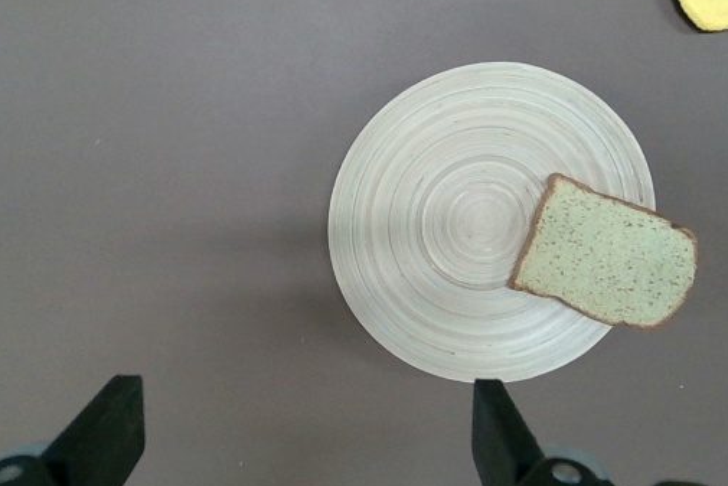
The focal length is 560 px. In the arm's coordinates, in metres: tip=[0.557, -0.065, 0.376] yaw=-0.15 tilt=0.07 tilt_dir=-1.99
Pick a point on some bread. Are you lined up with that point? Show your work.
Bread: at (598, 254)
Spot straight below the gripper: (342, 186)
Gap right in the picture ~ 0.230 m
Gap up in the picture ~ -0.059 m
Picture right, in the arm's axes = (cos(yaw), sin(yaw)) = (cos(-0.15), sin(-0.15)) = (0.989, -0.149)
Picture up, in the arm's axes = (-sin(yaw), cos(yaw)) = (0.149, 0.989)
Move = gap right * picture right + gap up * picture up = 0.230 * (0.989, -0.149) + (-0.059) * (0.149, 0.989) = (0.219, -0.093) m
New position = tip + move = (0.557, -0.065) + (0.219, -0.093) = (0.776, -0.158) m
Distance to move = sqrt(0.219**2 + (-0.093)**2) = 0.238 m
Lined up (within 0.02 m)? 0.238 >= 0.02, so no
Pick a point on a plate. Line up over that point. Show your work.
Plate: at (443, 179)
Spot straight below the gripper: (342, 186)
Gap right in the picture ~ 0.097 m
Gap up in the picture ~ 0.003 m
Picture right, in the arm's axes = (cos(yaw), sin(yaw)) = (cos(-0.15), sin(-0.15)) = (0.989, -0.149)
Picture up, in the arm's axes = (-sin(yaw), cos(yaw)) = (0.149, 0.989)
Move = gap right * picture right + gap up * picture up = 0.097 * (0.989, -0.149) + 0.003 * (0.149, 0.989) = (0.096, -0.011) m
New position = tip + move = (0.557, -0.065) + (0.096, -0.011) = (0.653, -0.076) m
Distance to move = sqrt(0.096**2 + (-0.011)**2) = 0.097 m
Lined up before moving (within 0.02 m)? 0.097 >= 0.02, so no
